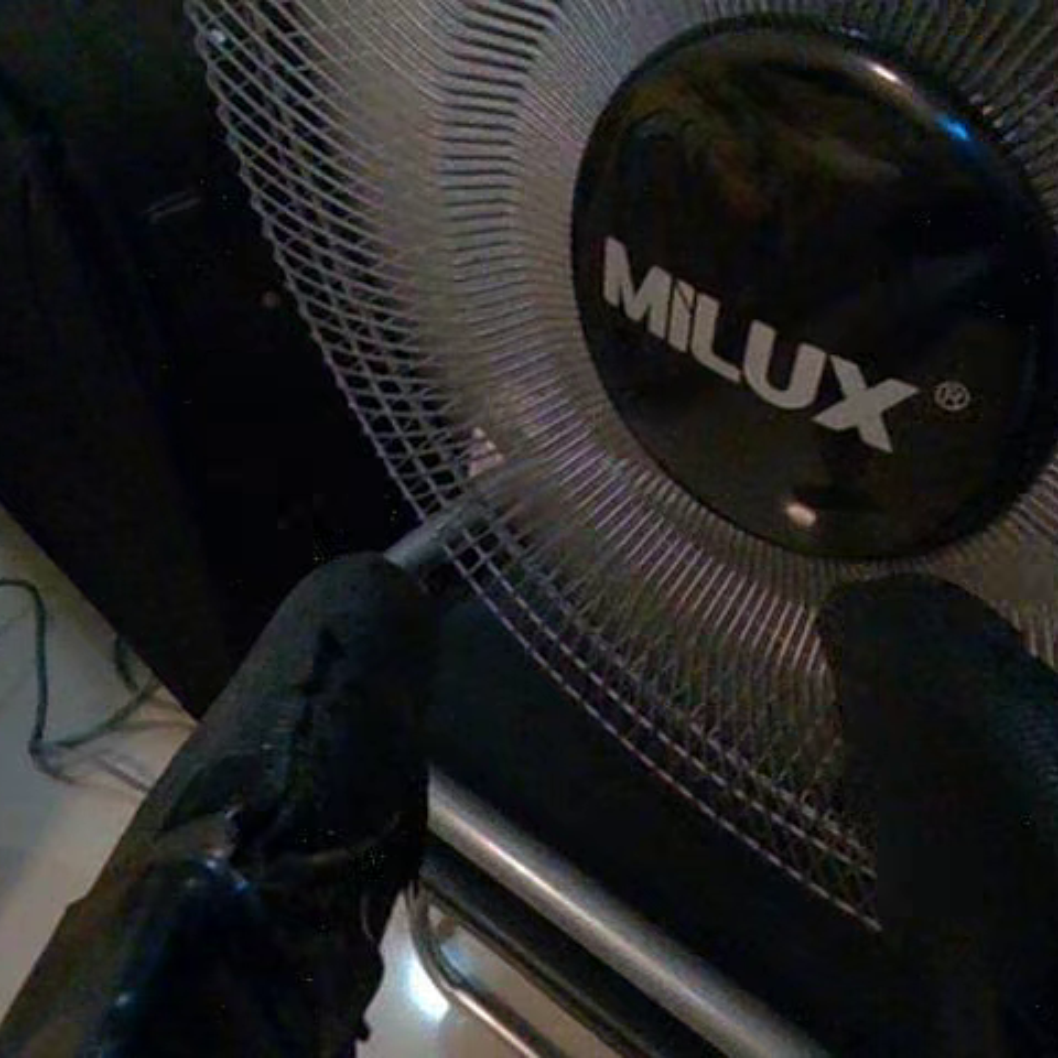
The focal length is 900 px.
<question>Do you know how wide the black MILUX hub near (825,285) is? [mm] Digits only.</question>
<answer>91</answer>
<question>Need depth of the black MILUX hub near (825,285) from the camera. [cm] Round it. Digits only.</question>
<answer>14</answer>
